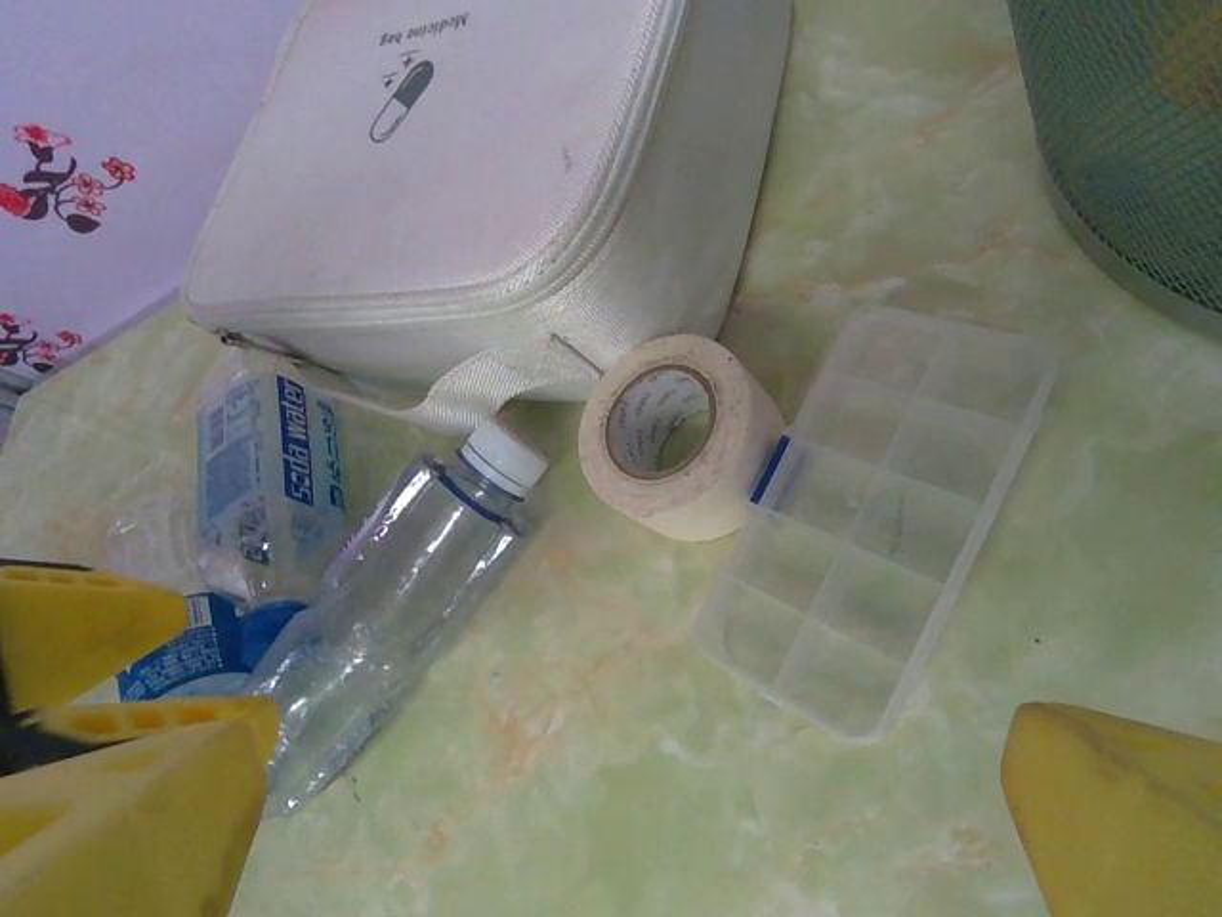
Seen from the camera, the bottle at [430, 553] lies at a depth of 27 cm.
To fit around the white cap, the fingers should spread 2 cm.
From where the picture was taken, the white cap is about 28 cm away.
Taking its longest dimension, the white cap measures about 3 cm.
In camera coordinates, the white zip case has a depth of 25 cm.
